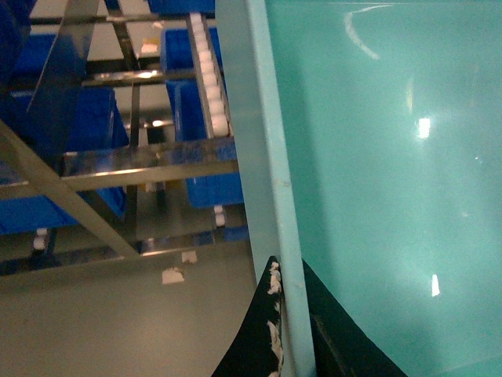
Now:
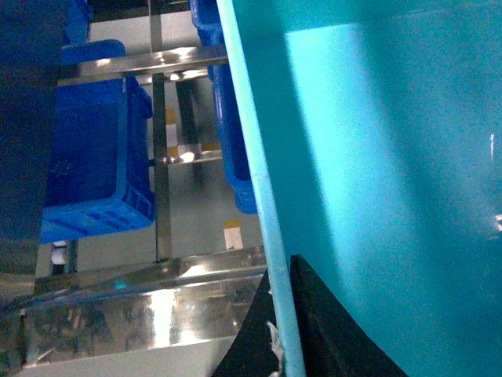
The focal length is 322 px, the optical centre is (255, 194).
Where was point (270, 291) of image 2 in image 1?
on the gripper
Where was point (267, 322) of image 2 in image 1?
on the gripper
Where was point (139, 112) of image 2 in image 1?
[121, 140]
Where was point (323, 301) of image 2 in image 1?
on the gripper
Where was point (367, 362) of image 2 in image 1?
on the gripper
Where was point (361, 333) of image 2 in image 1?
on the gripper
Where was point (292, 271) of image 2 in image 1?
on the gripper
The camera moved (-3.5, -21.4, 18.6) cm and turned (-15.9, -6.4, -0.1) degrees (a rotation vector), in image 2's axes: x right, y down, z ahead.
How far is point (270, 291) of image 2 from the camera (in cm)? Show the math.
In image 1: it moves with the camera, so can't triangulate
Depth by eye: about 7.7 cm
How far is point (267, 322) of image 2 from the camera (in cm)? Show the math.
In image 1: it moves with the camera, so can't triangulate
Depth by eye: about 6.9 cm
